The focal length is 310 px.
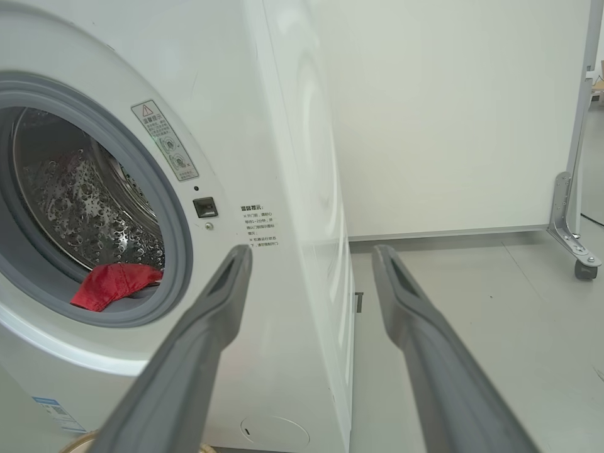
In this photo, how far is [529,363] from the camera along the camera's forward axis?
58.4 cm

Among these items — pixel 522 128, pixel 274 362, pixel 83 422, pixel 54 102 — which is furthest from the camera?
pixel 522 128

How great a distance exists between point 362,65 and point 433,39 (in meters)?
0.158

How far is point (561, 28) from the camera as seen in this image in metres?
0.614

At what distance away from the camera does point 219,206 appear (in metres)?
0.306

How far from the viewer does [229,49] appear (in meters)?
0.223

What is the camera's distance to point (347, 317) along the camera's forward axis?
24.06 inches

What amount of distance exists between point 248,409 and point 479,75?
807 mm

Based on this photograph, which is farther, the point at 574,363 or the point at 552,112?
the point at 552,112

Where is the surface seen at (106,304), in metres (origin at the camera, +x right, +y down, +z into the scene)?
(-0.280, 0.112, 0.438)

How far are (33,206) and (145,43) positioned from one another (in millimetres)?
380

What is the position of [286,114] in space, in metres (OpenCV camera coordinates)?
(-0.014, -0.102, 0.282)

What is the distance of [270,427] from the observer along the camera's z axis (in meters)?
0.456

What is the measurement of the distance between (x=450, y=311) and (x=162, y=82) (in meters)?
0.745

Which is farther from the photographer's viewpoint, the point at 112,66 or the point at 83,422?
the point at 83,422

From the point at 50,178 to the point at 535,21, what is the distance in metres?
0.963

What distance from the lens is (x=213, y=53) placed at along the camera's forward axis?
225 mm

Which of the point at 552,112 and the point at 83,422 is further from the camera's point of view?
the point at 552,112

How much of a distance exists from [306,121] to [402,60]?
1.543 ft

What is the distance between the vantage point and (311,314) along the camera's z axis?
337 millimetres

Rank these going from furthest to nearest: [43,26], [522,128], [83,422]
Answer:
1. [522,128]
2. [83,422]
3. [43,26]

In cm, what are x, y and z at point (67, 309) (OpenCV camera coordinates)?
(-32.9, 11.6, 42.5)

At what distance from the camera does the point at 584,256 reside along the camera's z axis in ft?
2.408
